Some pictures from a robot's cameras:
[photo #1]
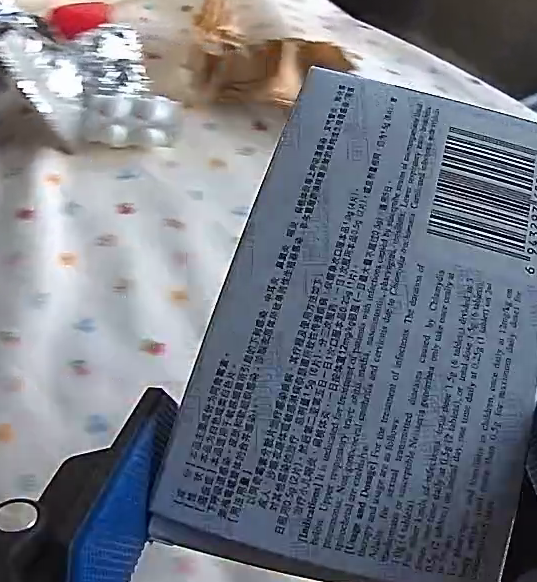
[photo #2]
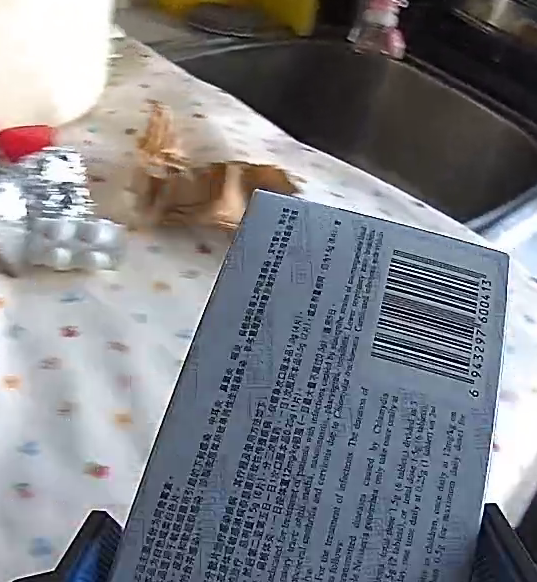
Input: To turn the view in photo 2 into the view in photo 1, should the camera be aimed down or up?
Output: down
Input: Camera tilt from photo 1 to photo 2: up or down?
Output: up
